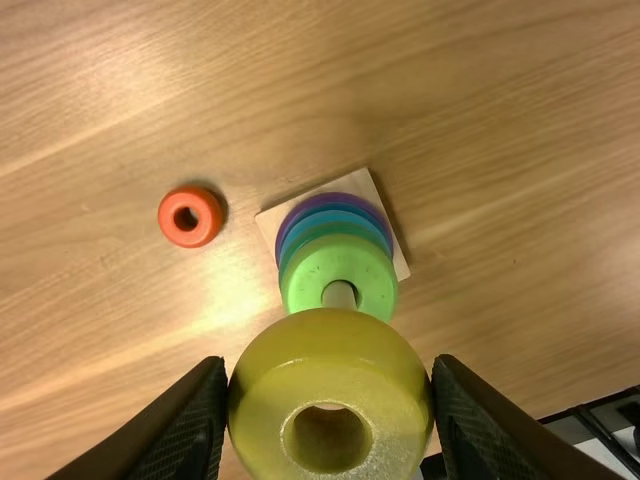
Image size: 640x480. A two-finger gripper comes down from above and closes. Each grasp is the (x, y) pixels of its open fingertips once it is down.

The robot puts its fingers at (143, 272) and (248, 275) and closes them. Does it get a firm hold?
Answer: No

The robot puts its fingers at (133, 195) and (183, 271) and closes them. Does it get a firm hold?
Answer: No

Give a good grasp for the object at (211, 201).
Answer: [[171, 174], [217, 254]]

